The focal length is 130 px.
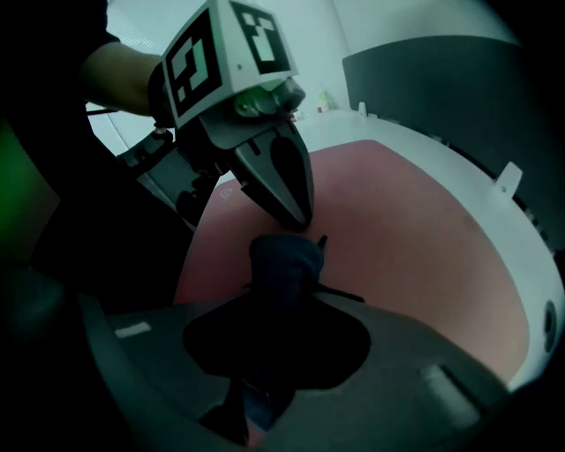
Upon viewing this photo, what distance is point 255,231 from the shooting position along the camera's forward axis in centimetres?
17.2

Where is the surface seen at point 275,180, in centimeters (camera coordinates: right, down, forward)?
(-0.6, -3.6, 10.8)

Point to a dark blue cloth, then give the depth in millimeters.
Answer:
(283,263), 96 millimeters

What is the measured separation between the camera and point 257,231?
0.561 feet

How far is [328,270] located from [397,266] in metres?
0.062

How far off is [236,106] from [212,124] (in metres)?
0.019

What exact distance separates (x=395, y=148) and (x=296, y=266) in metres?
0.300

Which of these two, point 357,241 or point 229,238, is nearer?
point 357,241

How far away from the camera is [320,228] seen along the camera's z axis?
5.67 inches

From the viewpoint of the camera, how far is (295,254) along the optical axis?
9.8cm

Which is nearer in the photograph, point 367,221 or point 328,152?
point 367,221

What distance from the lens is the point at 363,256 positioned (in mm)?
109

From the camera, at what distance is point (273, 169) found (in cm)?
10.5

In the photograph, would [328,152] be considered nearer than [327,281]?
No

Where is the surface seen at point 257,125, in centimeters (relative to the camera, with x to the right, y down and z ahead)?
(-2.0, -7.5, 8.7)

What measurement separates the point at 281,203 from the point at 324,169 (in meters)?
0.144

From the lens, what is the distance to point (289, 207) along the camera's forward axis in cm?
12.3

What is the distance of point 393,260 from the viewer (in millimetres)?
96
